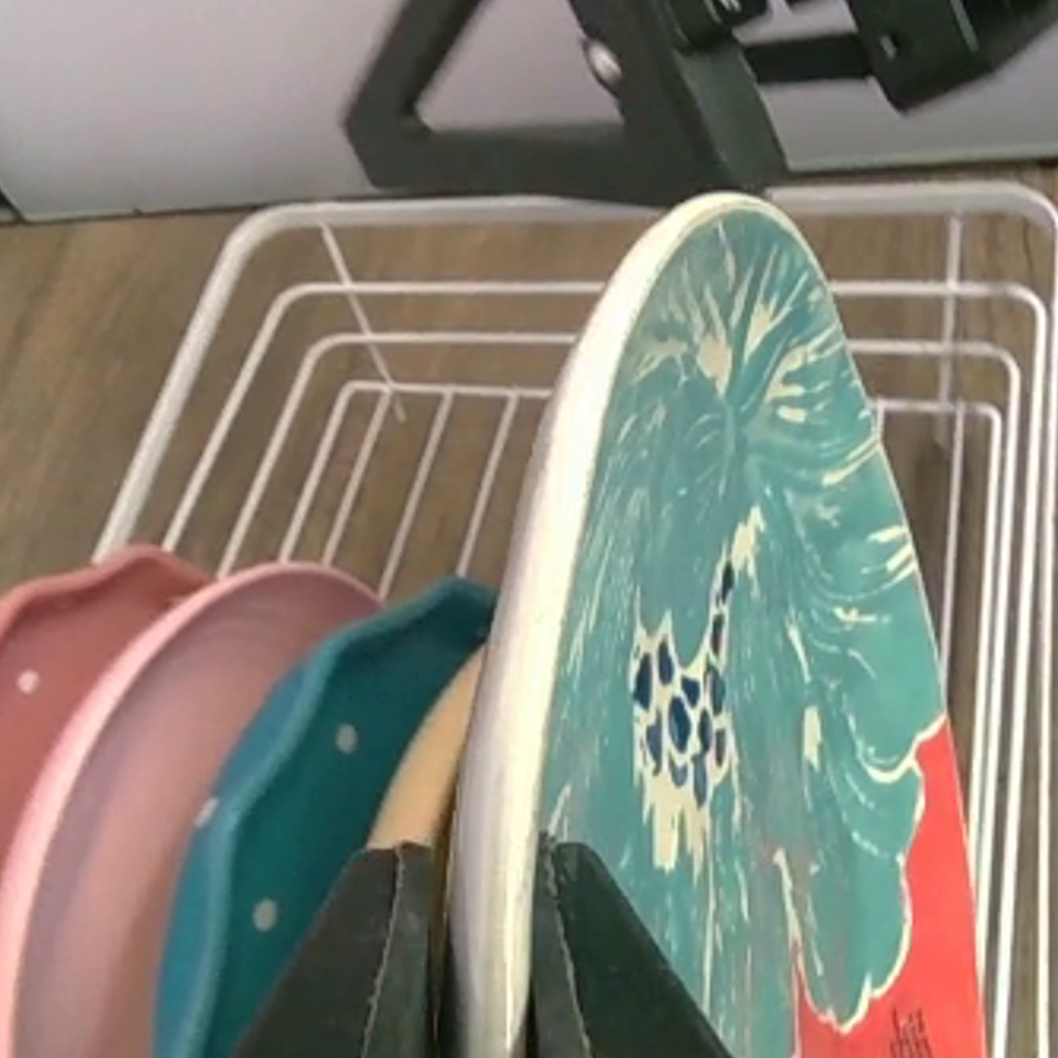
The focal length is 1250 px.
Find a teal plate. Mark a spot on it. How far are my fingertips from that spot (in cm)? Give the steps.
Where the fingertips would meet: at (476, 919), depth ≈ 9.5 cm
Teal plate: at (289, 806), depth ≈ 28.1 cm
Forward = object depth − fingertip depth = 28.1 − 9.5 = 18.6 cm
Right of the fingertips ≈ -4.1 cm
Down from the fingertips ≈ 4.2 cm
Distance = √(forward² + right² + down²) = √(18.6² + (-4.1)² + 4.2²) = 19.5 cm
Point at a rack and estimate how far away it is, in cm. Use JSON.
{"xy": [369, 359], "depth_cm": 61.6}
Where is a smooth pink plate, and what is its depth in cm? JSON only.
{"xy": [87, 891], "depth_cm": 30.0}
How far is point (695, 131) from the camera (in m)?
0.17
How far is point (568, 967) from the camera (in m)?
0.07
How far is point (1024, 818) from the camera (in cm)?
40.6
